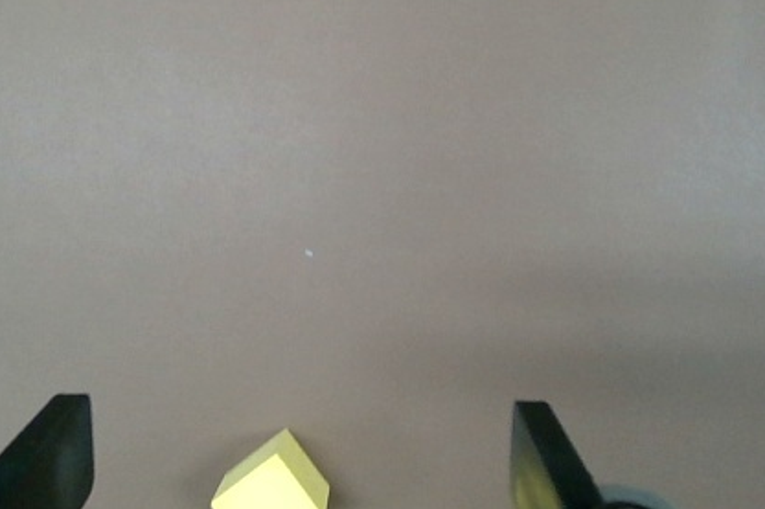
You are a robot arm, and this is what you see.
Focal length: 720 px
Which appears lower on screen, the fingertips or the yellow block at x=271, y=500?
the yellow block at x=271, y=500
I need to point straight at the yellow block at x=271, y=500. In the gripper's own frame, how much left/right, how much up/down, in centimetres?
4.7 cm to the left and 21.5 cm down
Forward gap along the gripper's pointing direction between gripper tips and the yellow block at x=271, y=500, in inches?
13.5 in
